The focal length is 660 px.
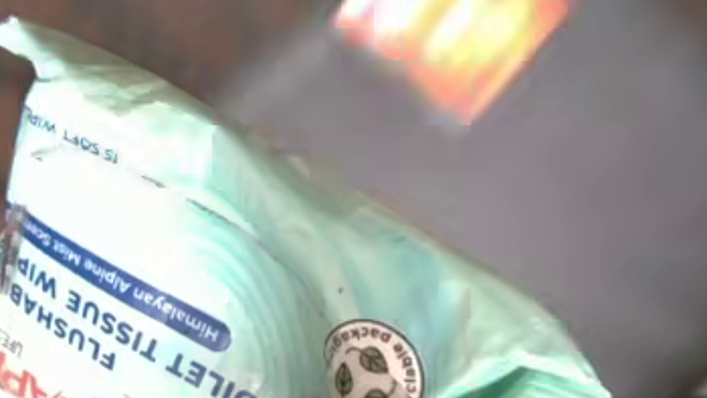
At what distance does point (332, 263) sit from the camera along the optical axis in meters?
0.088

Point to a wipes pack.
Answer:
(150,322)

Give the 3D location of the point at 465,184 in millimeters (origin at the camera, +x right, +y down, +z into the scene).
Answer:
(47, -6, 280)

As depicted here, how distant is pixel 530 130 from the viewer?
28.1 centimetres

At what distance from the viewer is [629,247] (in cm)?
27.4

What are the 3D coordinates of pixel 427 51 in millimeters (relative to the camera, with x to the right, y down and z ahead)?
(29, -58, 263)

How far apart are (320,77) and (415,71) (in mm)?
41

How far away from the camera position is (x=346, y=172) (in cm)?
28.2

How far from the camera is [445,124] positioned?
0.282 m

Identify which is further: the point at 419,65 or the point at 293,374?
the point at 419,65

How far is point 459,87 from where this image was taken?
0.909 ft

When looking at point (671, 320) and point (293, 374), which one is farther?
point (671, 320)

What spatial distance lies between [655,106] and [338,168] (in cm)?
13.6

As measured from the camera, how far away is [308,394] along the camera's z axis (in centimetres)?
8.6

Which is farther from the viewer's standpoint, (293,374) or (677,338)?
(677,338)

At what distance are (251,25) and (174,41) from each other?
38mm

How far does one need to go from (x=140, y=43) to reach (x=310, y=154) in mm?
87

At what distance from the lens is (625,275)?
273 millimetres
